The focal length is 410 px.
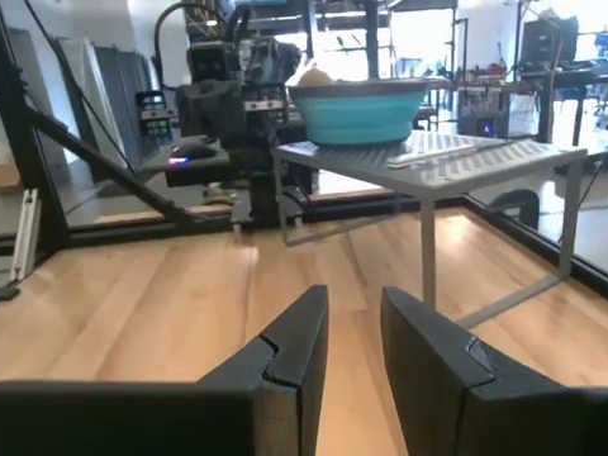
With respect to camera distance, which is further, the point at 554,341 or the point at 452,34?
the point at 452,34

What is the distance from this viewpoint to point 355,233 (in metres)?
0.668

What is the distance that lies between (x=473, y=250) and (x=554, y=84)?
4.660 metres

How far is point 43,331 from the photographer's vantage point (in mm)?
474

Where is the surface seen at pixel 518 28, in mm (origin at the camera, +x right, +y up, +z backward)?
(2314, 2150, -4285)

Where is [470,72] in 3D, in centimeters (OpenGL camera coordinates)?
(190.3, 177.1, -457.8)

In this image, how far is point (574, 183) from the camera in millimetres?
440

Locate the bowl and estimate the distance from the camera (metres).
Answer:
[362,108], 0.470 metres

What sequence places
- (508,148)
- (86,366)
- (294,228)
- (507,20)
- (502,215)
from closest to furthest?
(86,366)
(508,148)
(502,215)
(294,228)
(507,20)

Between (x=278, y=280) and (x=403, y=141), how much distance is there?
244 mm

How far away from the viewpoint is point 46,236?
70.1 cm

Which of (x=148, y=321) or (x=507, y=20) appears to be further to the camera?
(x=507, y=20)

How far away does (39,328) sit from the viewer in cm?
47.8

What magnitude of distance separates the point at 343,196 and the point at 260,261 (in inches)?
9.84

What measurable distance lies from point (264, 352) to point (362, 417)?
275 mm

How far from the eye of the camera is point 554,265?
0.503 metres

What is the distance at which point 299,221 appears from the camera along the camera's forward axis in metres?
0.724

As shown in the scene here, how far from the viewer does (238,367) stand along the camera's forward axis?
0.063m
